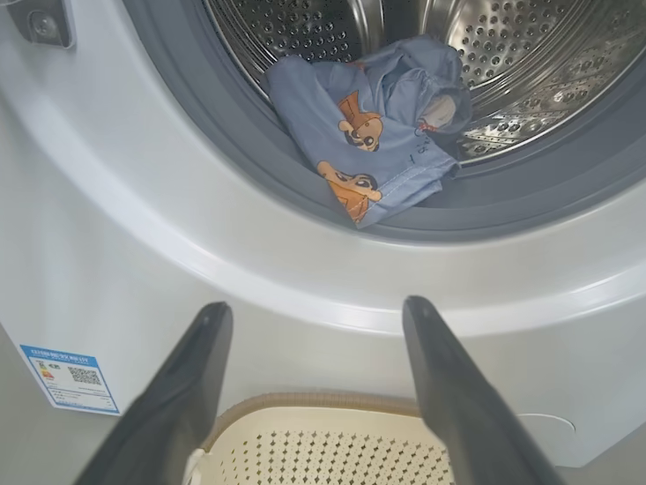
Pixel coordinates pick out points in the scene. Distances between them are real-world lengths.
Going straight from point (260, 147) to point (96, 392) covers 318 mm.
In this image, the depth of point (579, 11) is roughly 473 mm.
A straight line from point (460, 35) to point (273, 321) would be 411 mm long.
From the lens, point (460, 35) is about 506 mm away.
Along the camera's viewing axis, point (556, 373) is 342 mm out.
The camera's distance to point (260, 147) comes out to 243 mm.
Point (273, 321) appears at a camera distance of 317 mm.
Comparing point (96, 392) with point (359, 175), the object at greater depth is point (96, 392).
